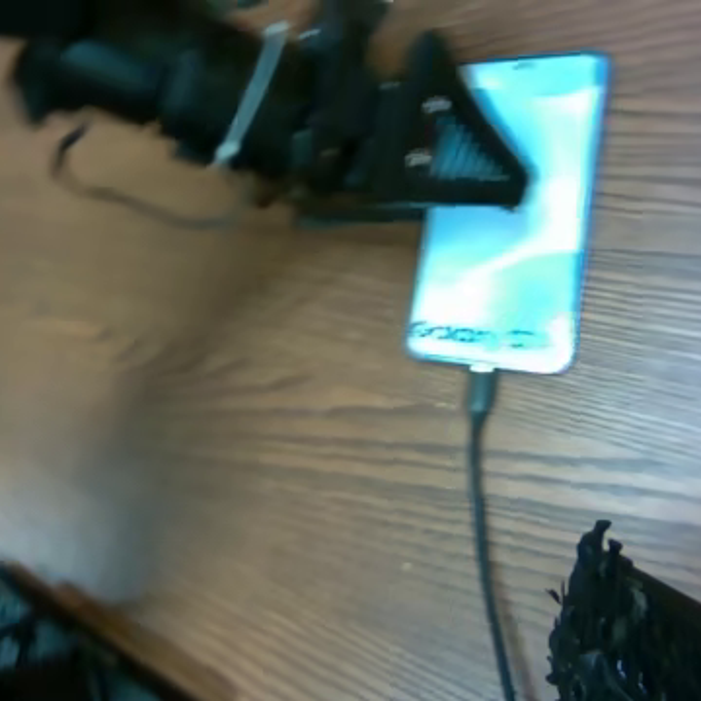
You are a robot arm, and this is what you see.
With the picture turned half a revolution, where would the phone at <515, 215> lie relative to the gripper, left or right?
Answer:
left
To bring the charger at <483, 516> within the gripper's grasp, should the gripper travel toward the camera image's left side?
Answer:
no
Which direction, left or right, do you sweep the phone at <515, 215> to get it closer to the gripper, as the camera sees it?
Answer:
left
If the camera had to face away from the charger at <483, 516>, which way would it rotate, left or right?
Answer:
left
